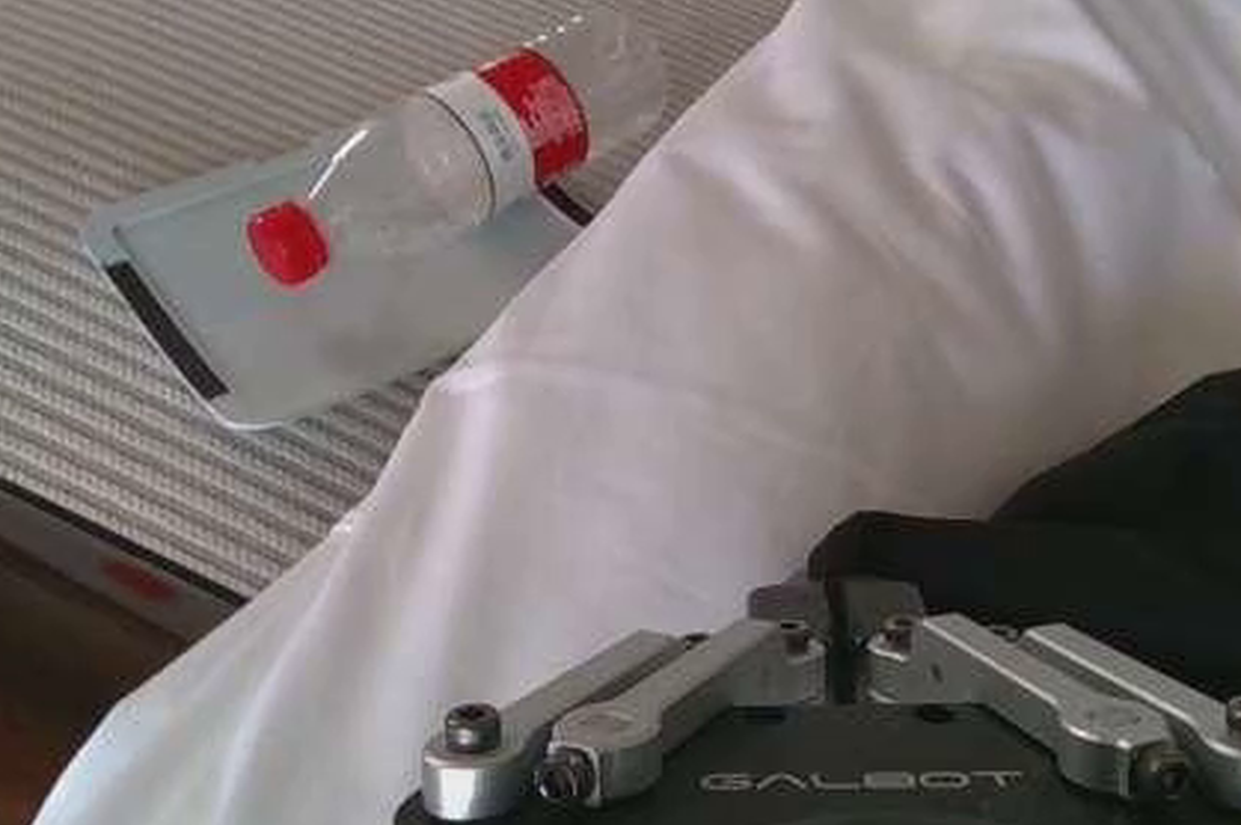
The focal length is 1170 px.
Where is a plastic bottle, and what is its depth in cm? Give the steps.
Pixel: (470, 143)
Edge pixels: (425, 91), (487, 215)
Span in the image = √((487 − 425)² + (215 − 91)²) = 139 px
True span ≈ 5.8 cm
Depth = focal length × true span / span in the image = 1170 × 5.8 / 139 = 48.8 cm
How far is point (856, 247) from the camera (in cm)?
30.8
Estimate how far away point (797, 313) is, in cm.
28.6
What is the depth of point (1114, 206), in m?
0.355
